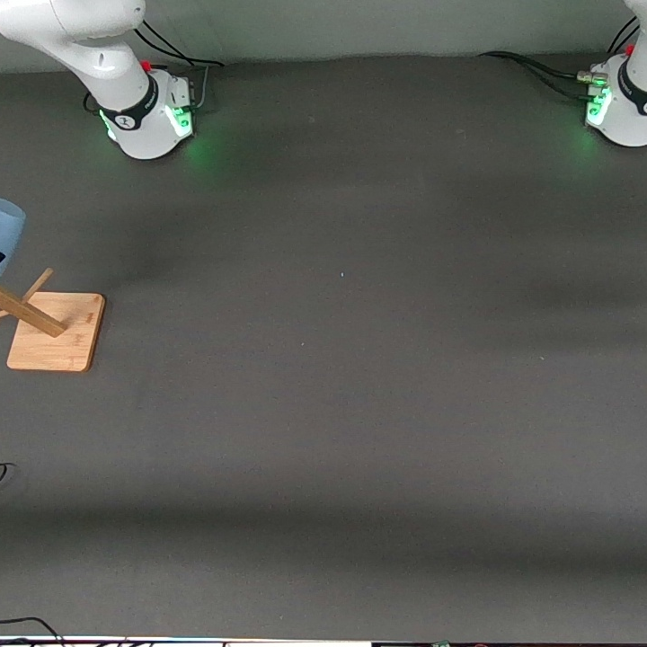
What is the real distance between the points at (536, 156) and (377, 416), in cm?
63.9
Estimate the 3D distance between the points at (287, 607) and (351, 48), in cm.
115.3
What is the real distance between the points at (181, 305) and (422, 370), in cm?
48.7
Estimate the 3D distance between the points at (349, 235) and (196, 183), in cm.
35.2
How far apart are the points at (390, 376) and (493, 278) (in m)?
0.279
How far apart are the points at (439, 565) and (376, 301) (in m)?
0.483
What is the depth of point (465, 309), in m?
1.118
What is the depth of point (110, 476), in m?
1.026
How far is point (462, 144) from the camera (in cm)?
124.0
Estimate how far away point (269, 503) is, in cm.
100.7
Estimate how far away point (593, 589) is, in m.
0.939
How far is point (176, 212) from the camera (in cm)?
121.8
